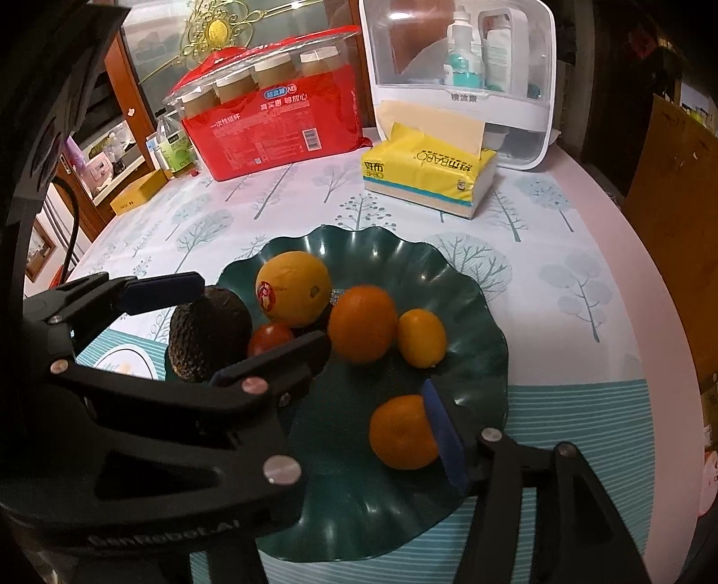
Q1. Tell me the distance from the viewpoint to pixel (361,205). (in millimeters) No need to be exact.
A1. 288

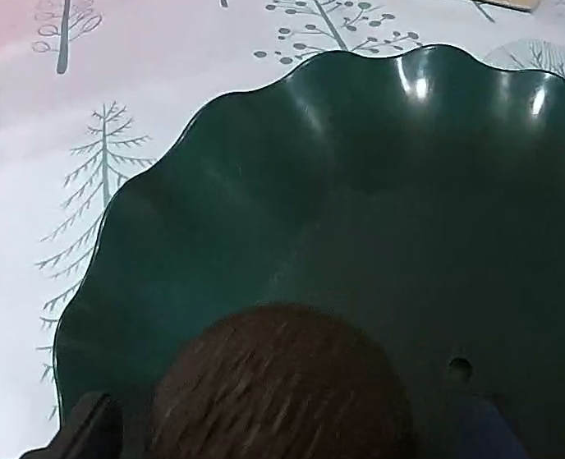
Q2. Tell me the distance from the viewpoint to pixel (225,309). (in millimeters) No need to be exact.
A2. 156

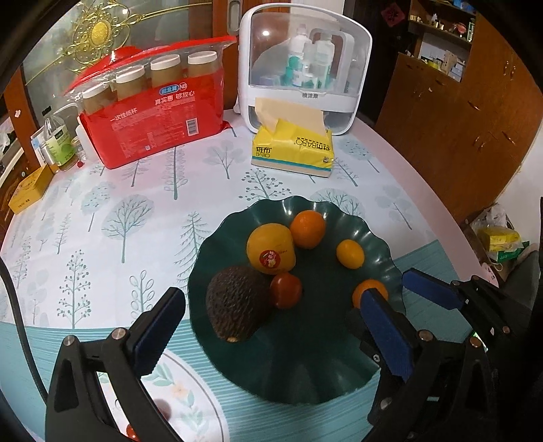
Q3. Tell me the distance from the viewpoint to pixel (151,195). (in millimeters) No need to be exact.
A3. 295

